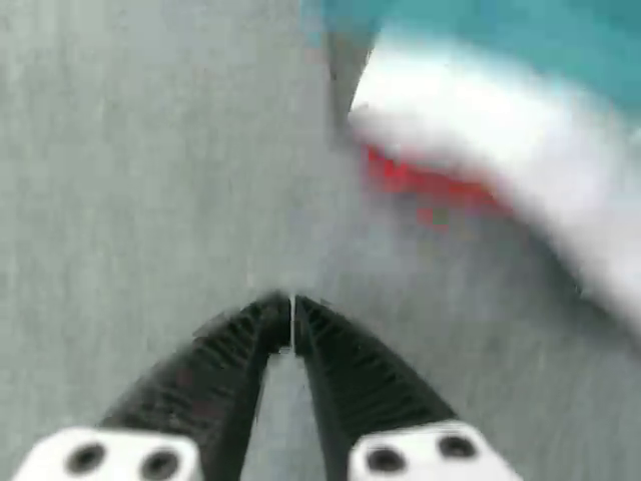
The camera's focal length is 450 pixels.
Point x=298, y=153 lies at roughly 16.9 cm from the camera.
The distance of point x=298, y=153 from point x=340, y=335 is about 8.0 cm.
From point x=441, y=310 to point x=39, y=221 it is 14.2 cm.
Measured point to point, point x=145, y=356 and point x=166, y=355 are 0.7 cm apart.
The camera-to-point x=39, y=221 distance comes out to 16.0 cm.
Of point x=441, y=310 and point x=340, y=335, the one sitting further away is point x=441, y=310.
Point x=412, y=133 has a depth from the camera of 15.3 cm.
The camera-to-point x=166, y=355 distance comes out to 14.9 cm.
